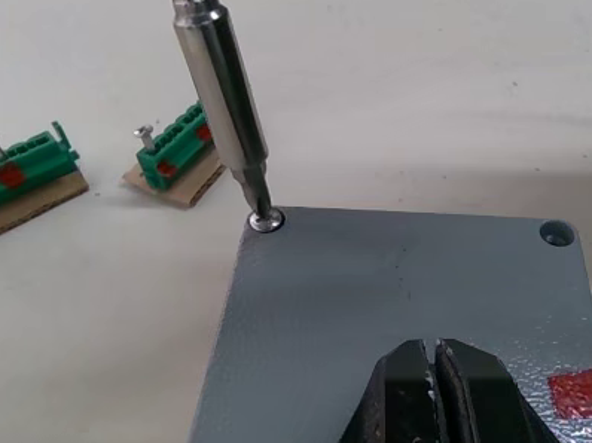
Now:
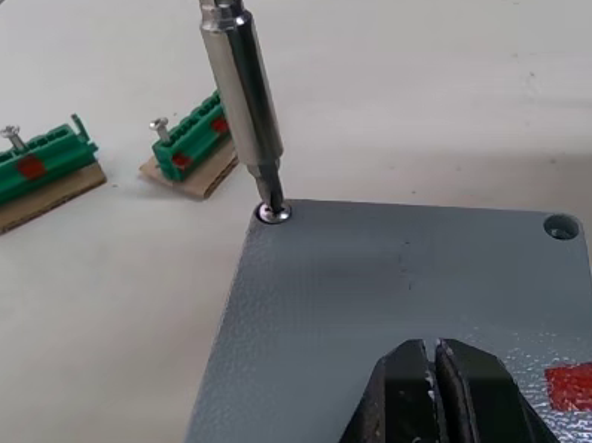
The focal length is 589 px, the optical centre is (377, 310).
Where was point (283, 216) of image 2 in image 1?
[274, 224]
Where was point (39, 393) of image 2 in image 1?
[22, 407]
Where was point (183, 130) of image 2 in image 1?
[168, 137]
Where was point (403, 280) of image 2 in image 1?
[402, 289]
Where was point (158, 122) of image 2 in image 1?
[143, 130]
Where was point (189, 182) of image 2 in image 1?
[174, 190]
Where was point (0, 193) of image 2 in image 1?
out of view
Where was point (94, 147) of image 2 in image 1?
[75, 155]
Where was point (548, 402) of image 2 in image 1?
[552, 410]
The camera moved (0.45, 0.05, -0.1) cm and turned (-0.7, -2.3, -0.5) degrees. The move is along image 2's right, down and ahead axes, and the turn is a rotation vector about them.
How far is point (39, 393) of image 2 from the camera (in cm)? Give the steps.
Same point in image 1: (22, 407)
Lens distortion: small
Corrected for the turn = (22, 407) rotated by (0.7, 2.3, 0.5) degrees = (53, 395)
Disparity in x = 53 − 39 = 14 px
Pixels from centre = 53 − 377 = -324 px
Depth = (focal length × move right − pixels from centre × move ahead) / disparity = (589 × 0.45 − (-324) × (-0.1)) / 14 = (265.05 − 32.4) / 14 = 232.65 / 14 = 16.6 cm
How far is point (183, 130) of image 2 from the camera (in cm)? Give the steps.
Same point in image 1: (168, 137)
Lens distortion: small
Corrected for the turn = (168, 137) rotated by (0.7, 2.3, 0.5) degrees = (195, 130)
Disparity in x = 195 − 183 = 12 px
Pixels from centre = 195 − 377 = -182 px
Depth = (focal length × move right − pixels from centre × move ahead) / disparity = (589 × 0.45 − (-182) × (-0.1)) / 12 = (265.05 − 18.2) / 12 = 246.85 / 12 = 20.6 cm
